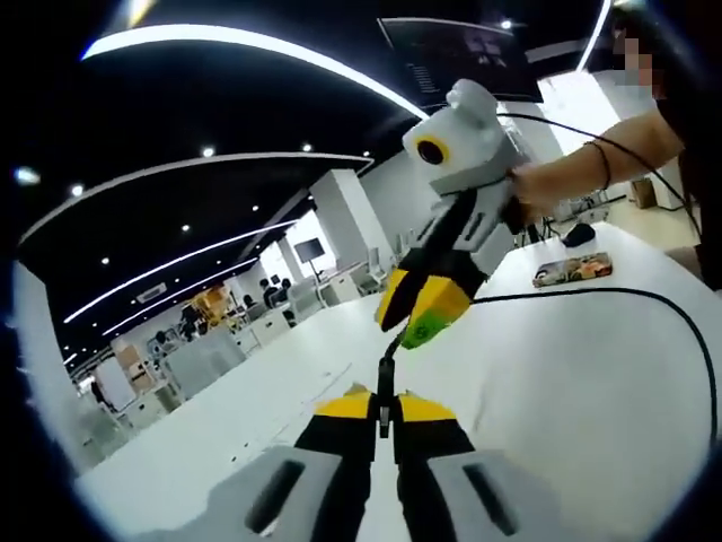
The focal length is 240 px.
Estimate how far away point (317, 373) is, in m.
0.42
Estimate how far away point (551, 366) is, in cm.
17.6
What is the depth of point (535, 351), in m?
0.21
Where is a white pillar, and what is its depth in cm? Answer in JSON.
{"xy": [346, 217], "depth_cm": 409.7}
